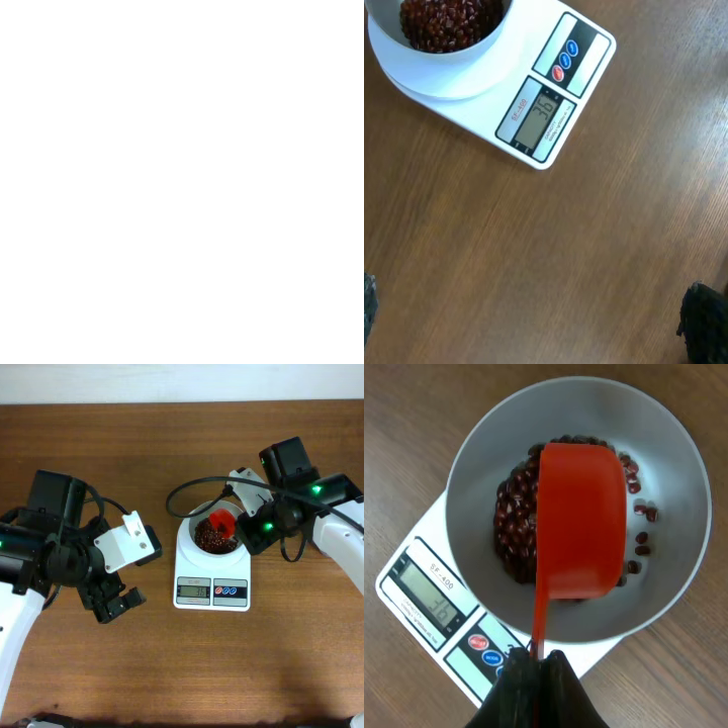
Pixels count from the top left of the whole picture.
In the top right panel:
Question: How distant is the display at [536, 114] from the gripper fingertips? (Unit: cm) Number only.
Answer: 24

